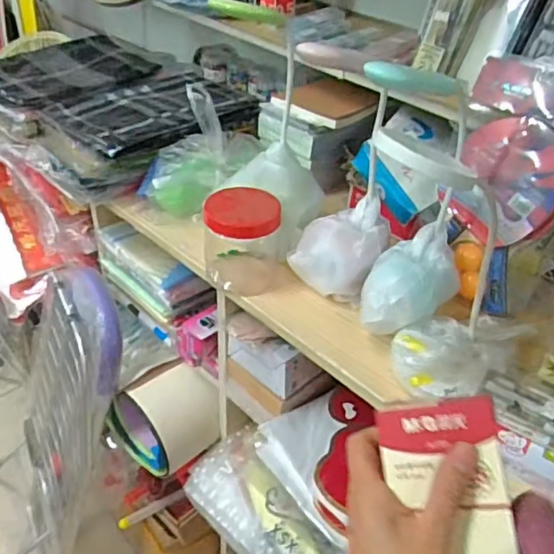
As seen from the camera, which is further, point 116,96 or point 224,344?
point 116,96

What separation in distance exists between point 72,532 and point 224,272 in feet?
2.396

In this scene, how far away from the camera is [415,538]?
1.060 feet

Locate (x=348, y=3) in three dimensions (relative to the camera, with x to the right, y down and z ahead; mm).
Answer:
(137, -526, 1110)

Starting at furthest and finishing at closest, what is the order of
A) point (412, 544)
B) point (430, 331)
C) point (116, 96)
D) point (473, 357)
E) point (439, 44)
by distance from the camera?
1. point (116, 96)
2. point (439, 44)
3. point (430, 331)
4. point (473, 357)
5. point (412, 544)

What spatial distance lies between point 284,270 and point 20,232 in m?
0.722

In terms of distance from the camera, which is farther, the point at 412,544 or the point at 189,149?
the point at 189,149

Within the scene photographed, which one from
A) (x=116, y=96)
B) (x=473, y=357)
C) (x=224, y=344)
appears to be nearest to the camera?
(x=473, y=357)

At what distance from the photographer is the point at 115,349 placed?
1.053 metres

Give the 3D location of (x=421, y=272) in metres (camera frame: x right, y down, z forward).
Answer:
(0.177, -0.006, 0.707)

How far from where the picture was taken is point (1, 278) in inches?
49.10

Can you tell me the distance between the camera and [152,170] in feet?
3.067

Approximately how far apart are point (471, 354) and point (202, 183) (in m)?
0.501

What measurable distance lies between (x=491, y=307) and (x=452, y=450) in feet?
1.635

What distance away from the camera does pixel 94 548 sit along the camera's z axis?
4.574 ft

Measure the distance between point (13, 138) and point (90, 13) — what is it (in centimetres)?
96.9

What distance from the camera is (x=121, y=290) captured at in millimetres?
1170

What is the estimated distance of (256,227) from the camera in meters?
0.752

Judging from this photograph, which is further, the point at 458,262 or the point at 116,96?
the point at 116,96

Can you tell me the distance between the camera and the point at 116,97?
1117 mm

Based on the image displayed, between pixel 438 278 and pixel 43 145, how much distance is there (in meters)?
0.747

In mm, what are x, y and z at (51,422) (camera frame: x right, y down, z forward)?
(-431, 278, 1102)

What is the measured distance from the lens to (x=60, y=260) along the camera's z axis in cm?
123.8
